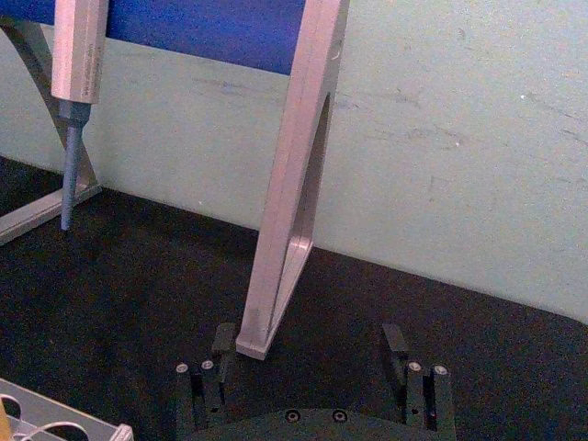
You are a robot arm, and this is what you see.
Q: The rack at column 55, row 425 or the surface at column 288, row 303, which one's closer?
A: rack at column 55, row 425
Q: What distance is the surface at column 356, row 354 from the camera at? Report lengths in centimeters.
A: 30.6
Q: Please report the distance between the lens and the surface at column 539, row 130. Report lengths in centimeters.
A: 31.9
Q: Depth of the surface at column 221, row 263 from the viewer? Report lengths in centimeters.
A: 37.9
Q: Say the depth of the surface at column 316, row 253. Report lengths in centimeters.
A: 41.6
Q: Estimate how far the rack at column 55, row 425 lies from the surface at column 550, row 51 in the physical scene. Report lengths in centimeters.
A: 41.6
